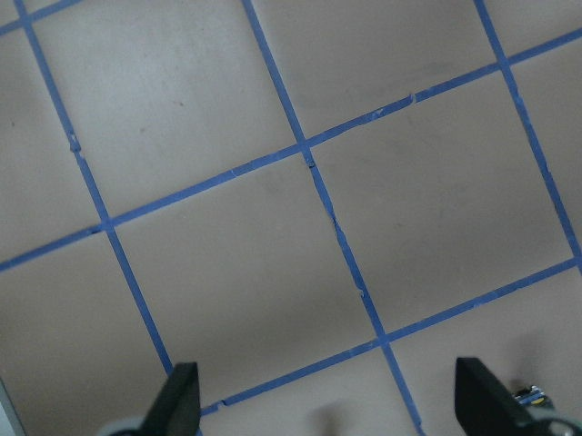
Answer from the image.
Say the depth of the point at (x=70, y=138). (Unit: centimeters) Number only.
48.1

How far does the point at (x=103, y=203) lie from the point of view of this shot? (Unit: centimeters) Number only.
48.3

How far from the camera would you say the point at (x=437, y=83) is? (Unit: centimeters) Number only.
47.2

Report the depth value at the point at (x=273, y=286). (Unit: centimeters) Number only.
48.3

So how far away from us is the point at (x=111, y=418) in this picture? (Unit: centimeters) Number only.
49.1

